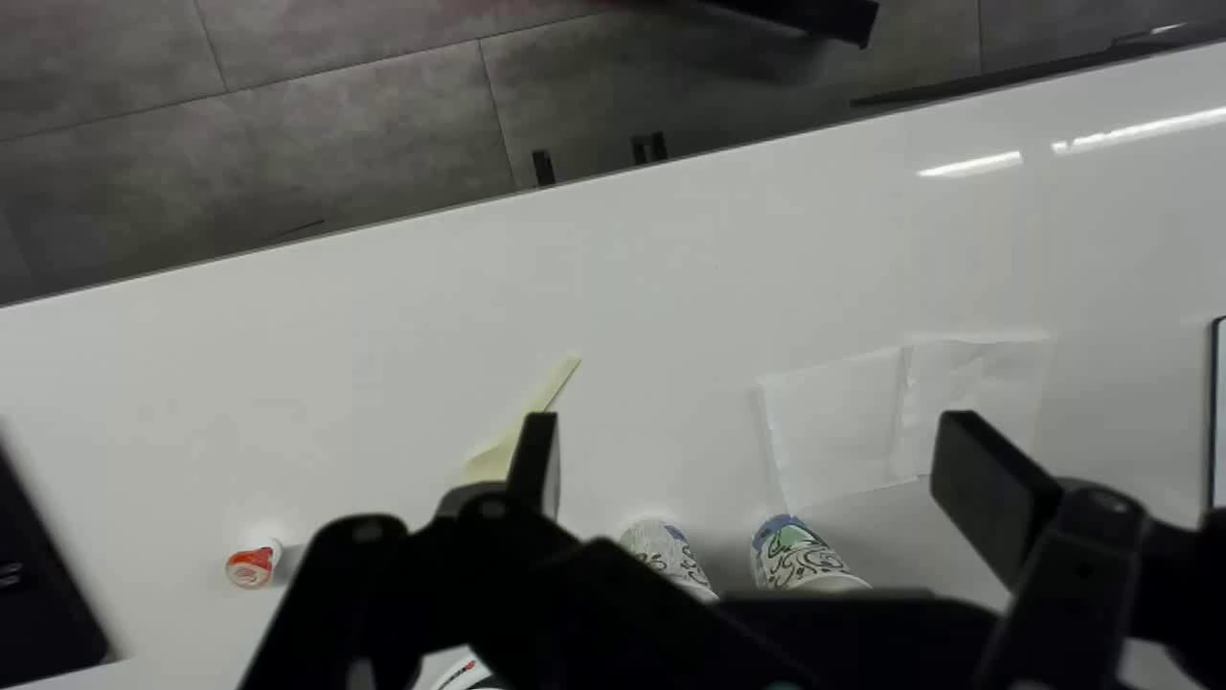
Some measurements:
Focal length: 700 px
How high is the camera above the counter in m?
The camera is at 0.521 m.
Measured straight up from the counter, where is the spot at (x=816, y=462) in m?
It's 0.000 m up.
